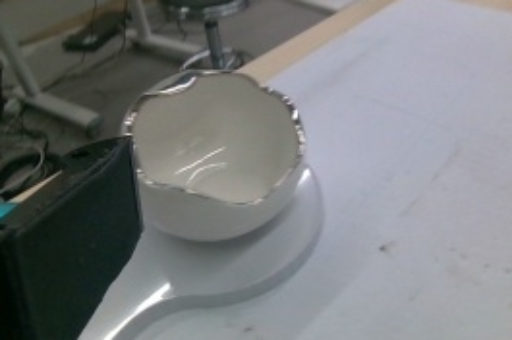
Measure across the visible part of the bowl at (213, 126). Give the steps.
Real size ≈ 12.5 cm
Opposite edges: (198, 72), (238, 234)
Apparent size = √((238 - 198)² + (234 - 72)²) = 167 px
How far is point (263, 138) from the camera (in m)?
0.349
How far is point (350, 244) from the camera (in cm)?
32.3
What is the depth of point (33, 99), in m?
1.702
